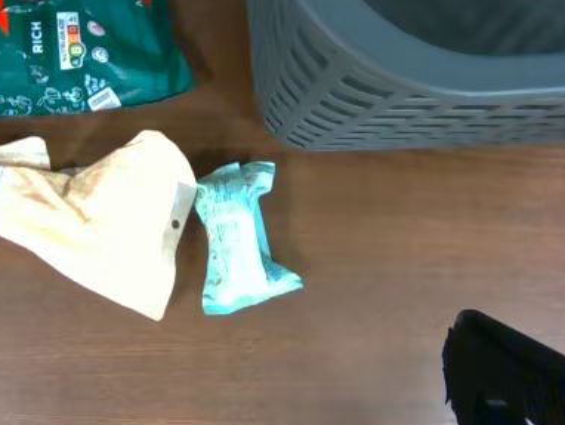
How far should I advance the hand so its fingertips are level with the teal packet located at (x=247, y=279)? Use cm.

23.0

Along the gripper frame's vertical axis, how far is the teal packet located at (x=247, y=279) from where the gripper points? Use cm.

17.1 down

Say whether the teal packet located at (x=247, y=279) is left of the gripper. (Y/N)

N.

